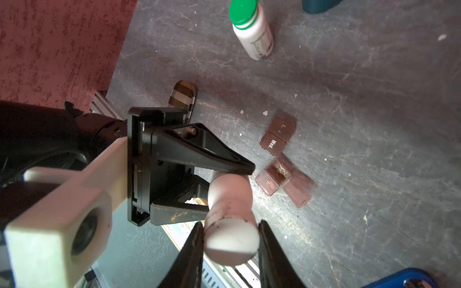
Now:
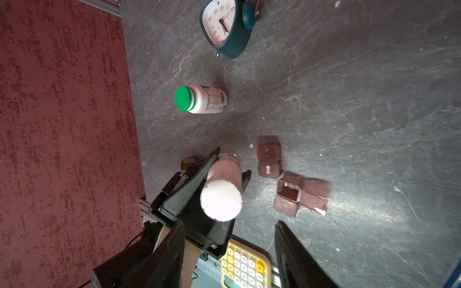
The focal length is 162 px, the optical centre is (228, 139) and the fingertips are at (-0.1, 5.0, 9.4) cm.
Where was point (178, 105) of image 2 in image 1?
[232, 13]
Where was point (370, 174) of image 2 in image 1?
[354, 196]
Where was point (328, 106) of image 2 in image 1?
[362, 123]
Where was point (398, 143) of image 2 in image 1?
[393, 186]
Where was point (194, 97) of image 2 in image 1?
[255, 18]
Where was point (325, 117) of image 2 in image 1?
[352, 131]
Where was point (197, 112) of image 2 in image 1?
[241, 38]
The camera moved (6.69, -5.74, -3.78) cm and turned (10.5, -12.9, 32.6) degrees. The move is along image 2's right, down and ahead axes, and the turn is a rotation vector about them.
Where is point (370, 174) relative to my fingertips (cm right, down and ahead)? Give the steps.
Same point in image 1: (354, 196)
Lens distortion: small
Without the rotation = (354, 196) rotated by (-10.5, 12.9, -32.6) degrees = (460, 133)
Shift in x = 460 - 370 = 90 px
Pixels from centre = 460 - 228 = 232 px
Depth = (focal length × move right - pixels from centre × move ahead) / shift = (162 × 6.69 - 232 × (-3.78)) / 90 = (1083.78 - (-876.96)) / 90 = 1960.74 / 90 = 21.8 cm
Right of the camera ≈ 19.2 cm
Down from the camera ≈ 4.3 cm
From the fingertips = (right, down, depth) - fingertips = (19.2, 4.3, 21.8) - (-0.1, 5.0, 9.4) = (19.3, -0.7, 12.4) cm
Is that point where the fingertips would close? no
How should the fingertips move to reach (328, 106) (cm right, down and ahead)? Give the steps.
Same point in image 1: (362, 123)
Lens distortion: small
Without the rotation = (362, 123) rotated by (-10.5, 12.9, -32.6) degrees = (397, 57)
Shift in x = 397 - 328 = 69 px
Pixels from centre = 397 - 228 = 169 px
Depth = (focal length × move right - pixels from centre × move ahead) / shift = (162 × 6.69 - 169 × (-3.78)) / 69 = (1083.78 - (-638.82)) / 69 = 1722.6 / 69 = 25.0 cm
Right of the camera ≈ 15.5 cm
Down from the camera ≈ -4.8 cm
From the fingertips = (right, down, depth) - fingertips = (15.5, -4.8, 25.0) - (-0.1, 5.0, 9.4) = (15.6, -9.8, 15.6) cm
Is that point where the fingertips would close? no
